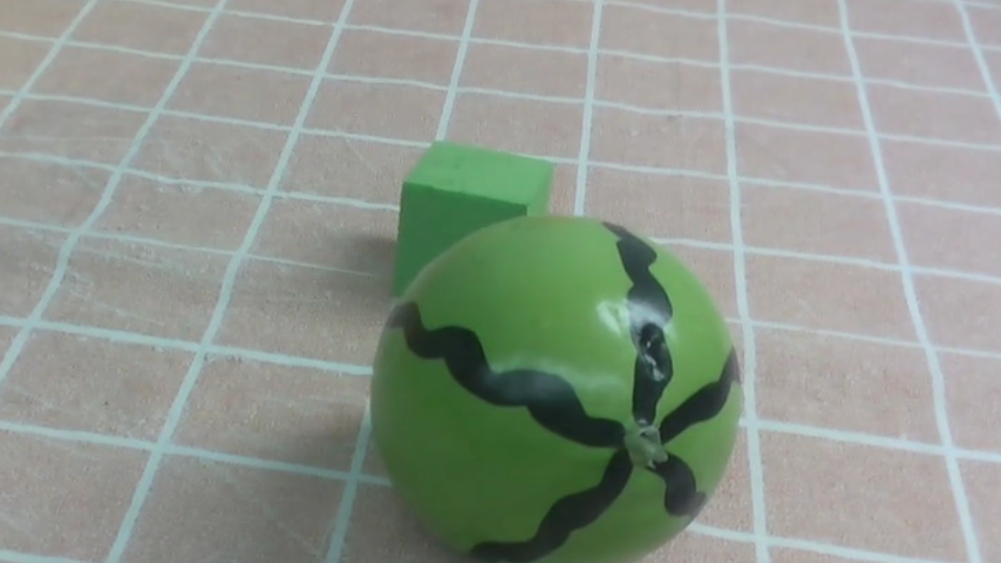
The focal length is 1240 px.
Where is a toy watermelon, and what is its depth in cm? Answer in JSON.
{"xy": [554, 361], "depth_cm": 22.9}
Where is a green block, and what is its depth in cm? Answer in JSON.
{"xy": [474, 186], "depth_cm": 32.9}
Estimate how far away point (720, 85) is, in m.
0.449
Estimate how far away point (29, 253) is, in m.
0.365
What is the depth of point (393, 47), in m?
0.466
